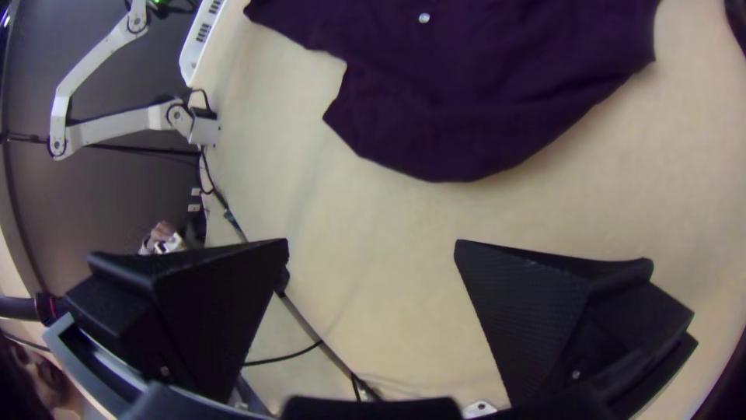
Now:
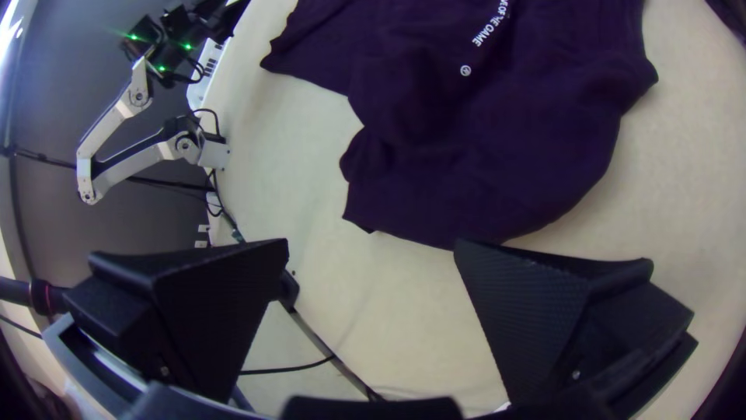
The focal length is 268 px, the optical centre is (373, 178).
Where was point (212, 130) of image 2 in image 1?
[202, 105]
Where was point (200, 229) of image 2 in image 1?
[193, 192]
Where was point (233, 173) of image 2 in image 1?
[224, 152]
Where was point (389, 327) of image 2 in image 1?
[377, 321]
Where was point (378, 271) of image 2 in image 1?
[369, 267]
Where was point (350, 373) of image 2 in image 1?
[337, 359]
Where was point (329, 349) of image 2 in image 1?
[318, 335]
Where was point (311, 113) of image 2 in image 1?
[305, 96]
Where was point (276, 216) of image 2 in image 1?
[267, 201]
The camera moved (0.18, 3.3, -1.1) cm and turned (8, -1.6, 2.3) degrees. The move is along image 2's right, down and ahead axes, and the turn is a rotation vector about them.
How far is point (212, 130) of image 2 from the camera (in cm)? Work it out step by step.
Same point in image 1: (202, 105)
Lens distortion: too large to triangulate
Depth: about 58.0 cm
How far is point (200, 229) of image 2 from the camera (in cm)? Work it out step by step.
Same point in image 1: (193, 192)
Lens distortion: too large to triangulate
Depth: about 185.9 cm
